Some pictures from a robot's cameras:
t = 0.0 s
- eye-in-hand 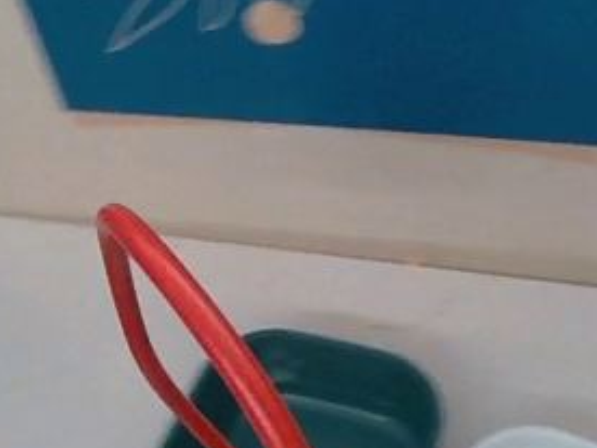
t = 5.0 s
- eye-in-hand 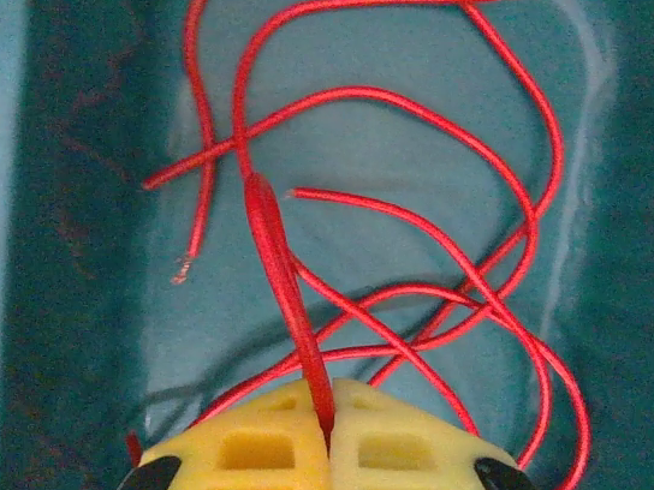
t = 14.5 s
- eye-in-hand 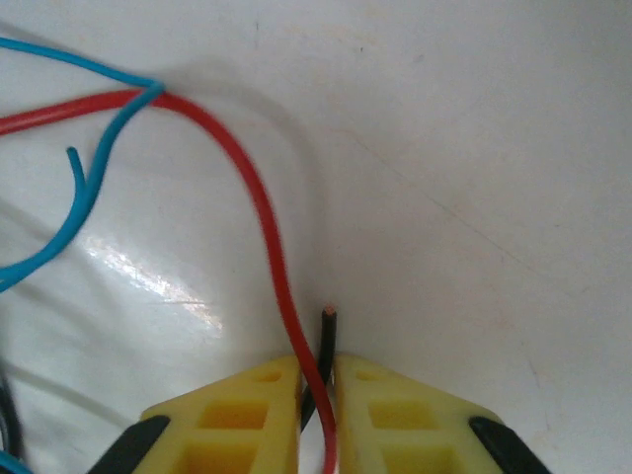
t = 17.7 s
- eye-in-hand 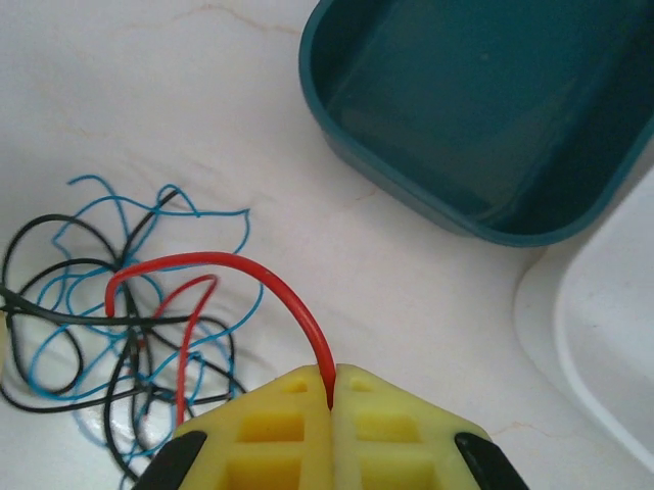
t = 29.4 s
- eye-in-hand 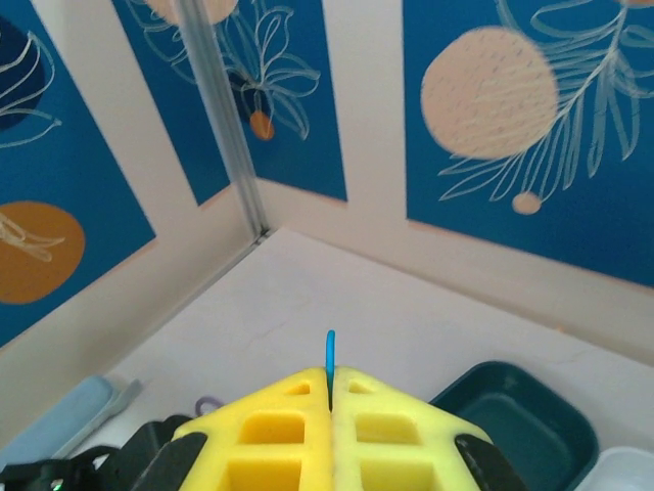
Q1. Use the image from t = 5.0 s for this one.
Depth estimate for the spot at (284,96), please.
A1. The spot at (284,96) appears at a camera distance of 136 millimeters.

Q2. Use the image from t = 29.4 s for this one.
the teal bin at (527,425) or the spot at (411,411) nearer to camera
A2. Of the teal bin at (527,425) and the spot at (411,411), the one in front from the camera's view is the spot at (411,411).

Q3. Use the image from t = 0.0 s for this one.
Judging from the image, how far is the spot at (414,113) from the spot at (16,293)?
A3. Between the spot at (414,113) and the spot at (16,293), the distance is 372 millimeters.

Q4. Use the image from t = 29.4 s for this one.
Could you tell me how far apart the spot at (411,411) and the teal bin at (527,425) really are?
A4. Between the spot at (411,411) and the teal bin at (527,425), the distance is 573 millimeters.

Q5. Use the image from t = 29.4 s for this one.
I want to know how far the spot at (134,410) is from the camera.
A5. The spot at (134,410) sits 643 millimeters from the camera.

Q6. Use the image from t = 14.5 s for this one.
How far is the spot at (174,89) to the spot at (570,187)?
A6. Between the spot at (174,89) and the spot at (570,187), the distance is 83 millimeters.

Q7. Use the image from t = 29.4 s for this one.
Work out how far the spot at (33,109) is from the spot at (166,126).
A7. Going straight from the spot at (33,109) to the spot at (166,126) covers 213 millimeters.

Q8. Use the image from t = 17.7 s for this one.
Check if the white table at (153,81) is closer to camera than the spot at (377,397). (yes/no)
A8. no

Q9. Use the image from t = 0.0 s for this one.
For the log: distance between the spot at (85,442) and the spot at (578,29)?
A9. distance from the spot at (85,442) to the spot at (578,29) is roughly 438 millimeters

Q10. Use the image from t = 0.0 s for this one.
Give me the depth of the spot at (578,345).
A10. The camera's distance to the spot at (578,345) comes out to 617 millimeters.

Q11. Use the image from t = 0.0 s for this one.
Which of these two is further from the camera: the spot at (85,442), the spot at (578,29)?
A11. From the camera's viewpoint, the farther of the spot at (85,442) and the spot at (578,29) is the spot at (85,442).

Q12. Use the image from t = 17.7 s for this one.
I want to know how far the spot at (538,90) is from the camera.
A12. The depth of the spot at (538,90) is 252 millimeters.

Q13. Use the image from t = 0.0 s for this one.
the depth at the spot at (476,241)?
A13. The camera's distance to the spot at (476,241) comes out to 670 millimeters.

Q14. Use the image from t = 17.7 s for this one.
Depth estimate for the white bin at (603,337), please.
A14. The camera is separated from the white bin at (603,337) by 241 millimeters.

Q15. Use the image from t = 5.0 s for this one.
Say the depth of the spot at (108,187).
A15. In camera coordinates, the spot at (108,187) has a depth of 113 millimeters.

